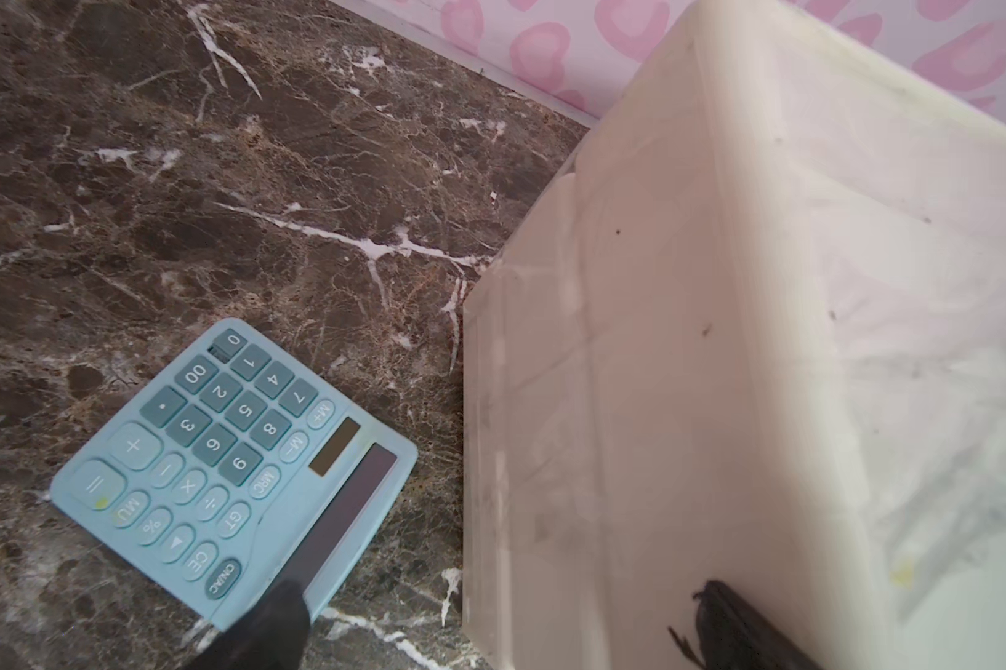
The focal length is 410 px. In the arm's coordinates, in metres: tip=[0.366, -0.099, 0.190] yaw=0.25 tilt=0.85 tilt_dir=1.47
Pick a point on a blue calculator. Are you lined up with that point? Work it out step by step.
Blue calculator: pixel (237, 483)
Going straight down, the gripper lands at: (393, 545)
Gap right in the image: about -0.084 m
Gap up in the image: about 0.032 m
Image right, in the arm's axes = (cos(yaw), sin(yaw)) = (cos(0.25), sin(0.25)) = (0.969, 0.247)
Image up, in the arm's axes = (-sin(yaw), cos(yaw)) = (-0.247, 0.969)
Move = gap right * image right + gap up * image up = -0.084 * (0.969, 0.247) + 0.032 * (-0.247, 0.969) = (-0.089, 0.010) m
New position = tip + move = (0.366, -0.099) + (-0.089, 0.010) = (0.277, -0.089) m
Distance to move = sqrt((-0.089)^2 + 0.010^2) = 0.090 m
Lined up (within 0.02 m)? 0.090 >= 0.02, so no
